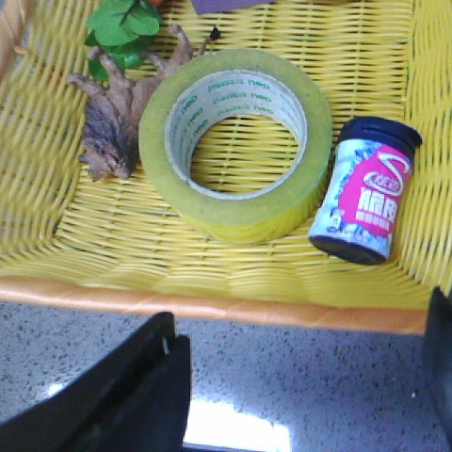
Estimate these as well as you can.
fingers to the tape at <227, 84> how far
21.1 centimeters
Is the ginger-like root on the gripper's right or left side?
Left
pointing line of jaws within 2 centimeters of the pink label at <371, 195>
Yes or no?
No
How far away from the viewer does the pink label at <371, 195> sit?
25.8 centimeters
Teleop check: in the wrist view, should I jog up or down to line up with the ginger-like root, and how far?
Up 3.2 centimeters
In the approach direction, what's the distance between the fingertips and the ginger-like root?
19.5 centimeters
